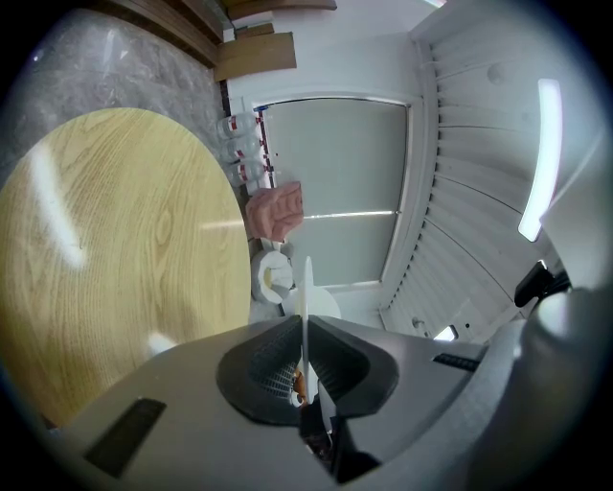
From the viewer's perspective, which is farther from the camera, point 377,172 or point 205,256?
point 377,172

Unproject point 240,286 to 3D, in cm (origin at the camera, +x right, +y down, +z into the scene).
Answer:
(-21.4, 13.5, 45.8)

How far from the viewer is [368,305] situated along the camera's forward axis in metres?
3.301

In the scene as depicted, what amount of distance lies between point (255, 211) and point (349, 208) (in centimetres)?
144.1

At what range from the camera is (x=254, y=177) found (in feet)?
5.360

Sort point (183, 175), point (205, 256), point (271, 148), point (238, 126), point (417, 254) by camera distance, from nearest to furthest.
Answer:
1. point (183, 175)
2. point (205, 256)
3. point (238, 126)
4. point (271, 148)
5. point (417, 254)

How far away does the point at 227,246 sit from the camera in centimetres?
39.2

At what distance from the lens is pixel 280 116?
4.782ft

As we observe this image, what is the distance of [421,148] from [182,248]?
2.704 meters

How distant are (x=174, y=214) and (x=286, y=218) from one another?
1893 mm

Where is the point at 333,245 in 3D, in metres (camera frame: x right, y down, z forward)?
(0.537, -0.027, 2.575)

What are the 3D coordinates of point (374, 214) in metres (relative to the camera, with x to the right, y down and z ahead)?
(1.179, -0.536, 2.229)

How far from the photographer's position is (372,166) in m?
1.823

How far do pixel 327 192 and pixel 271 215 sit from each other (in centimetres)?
88.8

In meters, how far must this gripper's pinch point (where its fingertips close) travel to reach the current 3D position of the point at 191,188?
0.322

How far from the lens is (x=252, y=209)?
1546 mm

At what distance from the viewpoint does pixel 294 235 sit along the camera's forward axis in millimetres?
2437

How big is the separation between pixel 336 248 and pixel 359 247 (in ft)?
1.440

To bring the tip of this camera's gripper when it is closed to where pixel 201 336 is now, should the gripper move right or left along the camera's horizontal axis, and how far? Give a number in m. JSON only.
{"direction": "left", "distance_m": 0.229}

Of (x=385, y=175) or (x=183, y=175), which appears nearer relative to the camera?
(x=183, y=175)

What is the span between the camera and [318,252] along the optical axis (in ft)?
8.738

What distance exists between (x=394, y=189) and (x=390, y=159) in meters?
0.469

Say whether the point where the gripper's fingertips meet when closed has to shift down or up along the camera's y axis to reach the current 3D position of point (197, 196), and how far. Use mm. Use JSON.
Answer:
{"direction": "up", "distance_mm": 163}

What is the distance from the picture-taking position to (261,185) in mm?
1840

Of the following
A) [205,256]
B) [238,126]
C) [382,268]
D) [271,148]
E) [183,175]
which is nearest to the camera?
[183,175]

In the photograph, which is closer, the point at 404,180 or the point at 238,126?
the point at 238,126

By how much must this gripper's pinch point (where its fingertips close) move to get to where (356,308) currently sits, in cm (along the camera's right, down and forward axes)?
(132.7, 151.6, 326.5)
